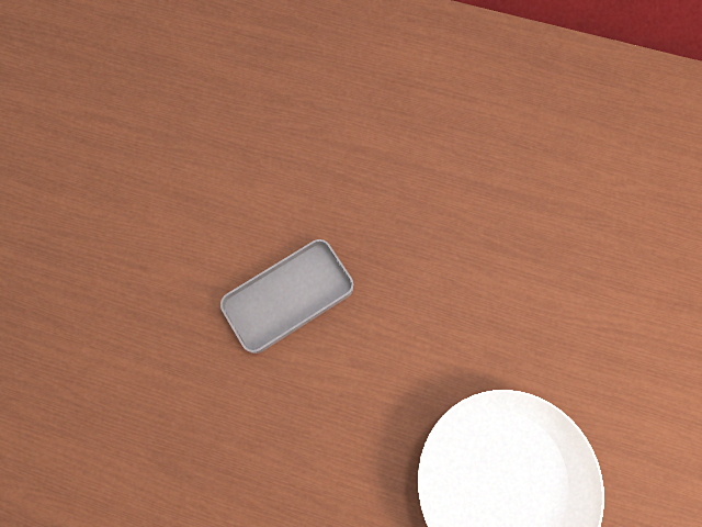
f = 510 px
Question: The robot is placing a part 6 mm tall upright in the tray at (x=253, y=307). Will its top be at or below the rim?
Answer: yes

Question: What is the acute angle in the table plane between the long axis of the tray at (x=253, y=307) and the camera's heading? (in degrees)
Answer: 59 deg

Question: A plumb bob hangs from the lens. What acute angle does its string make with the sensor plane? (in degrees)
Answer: 74 deg

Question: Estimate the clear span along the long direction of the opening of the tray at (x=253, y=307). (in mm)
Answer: 105 mm

